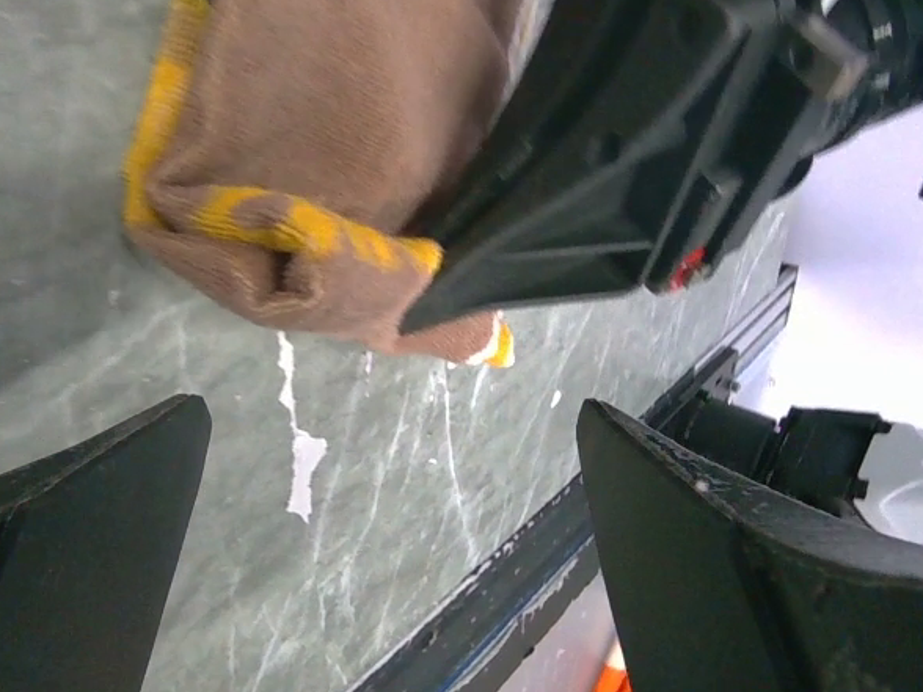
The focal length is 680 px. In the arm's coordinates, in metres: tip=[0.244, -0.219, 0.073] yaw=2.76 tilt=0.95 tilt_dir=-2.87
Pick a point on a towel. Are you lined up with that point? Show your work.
Towel: at (333, 69)
Where the gripper would land if lowered straight down: (211, 328)
Offset right in the image ≈ 0.029 m
Offset up in the image ≈ 0.069 m
Image right, in the arm's axes = (cos(yaw), sin(yaw)) = (cos(2.76), sin(2.76)) = (-0.928, 0.372)
Image up, in the arm's axes = (-sin(yaw), cos(yaw)) = (-0.372, -0.928)
Move = offset right * image right + offset up * image up = 0.029 * (-0.928, 0.372) + 0.069 * (-0.372, -0.928) = (-0.053, -0.053) m
New position = tip + move = (0.244, -0.219) + (-0.053, -0.053) = (0.191, -0.272) m
Distance to move = sqrt((-0.053)^2 + (-0.053)^2) = 0.075 m
Lined up (within 0.02 m)? 0.075 >= 0.02, so no
